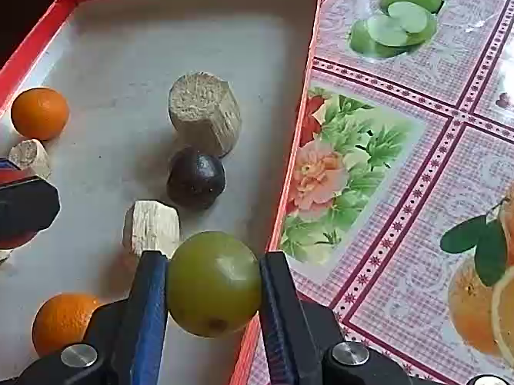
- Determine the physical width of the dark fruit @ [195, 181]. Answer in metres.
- Looks like 0.025 metres.
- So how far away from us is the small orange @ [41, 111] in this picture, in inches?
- About 10.5 inches.
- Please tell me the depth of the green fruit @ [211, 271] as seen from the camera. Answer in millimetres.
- About 108 millimetres from the camera.
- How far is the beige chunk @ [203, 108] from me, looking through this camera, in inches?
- Roughly 8.8 inches from the viewpoint.
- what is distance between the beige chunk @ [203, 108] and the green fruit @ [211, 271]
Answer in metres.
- 0.123 metres or so.
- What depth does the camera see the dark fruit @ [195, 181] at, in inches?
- Around 8.1 inches.
